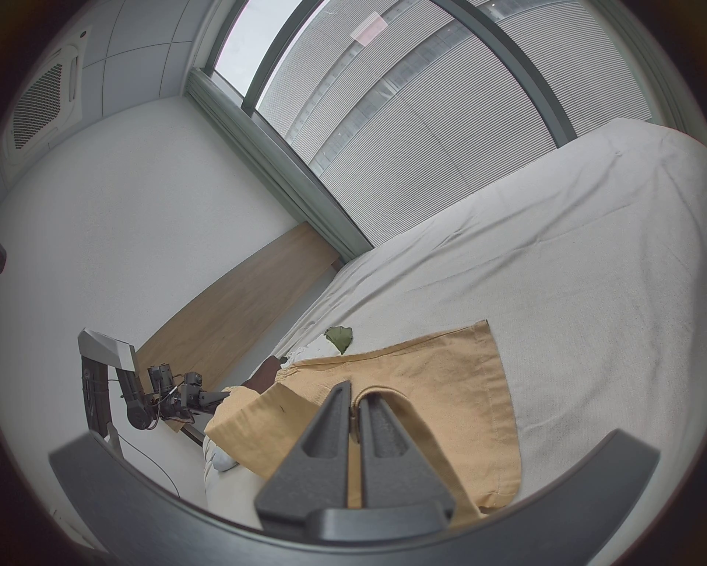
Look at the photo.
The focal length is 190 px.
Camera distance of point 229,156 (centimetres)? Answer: 120.9 centimetres.
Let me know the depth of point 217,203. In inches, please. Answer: 42.2 inches.
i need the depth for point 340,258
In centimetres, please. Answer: 151.9 centimetres.
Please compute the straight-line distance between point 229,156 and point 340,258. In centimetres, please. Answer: 126.3 centimetres.
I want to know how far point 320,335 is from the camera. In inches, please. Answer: 24.9 inches.
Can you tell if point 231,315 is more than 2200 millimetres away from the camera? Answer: No.
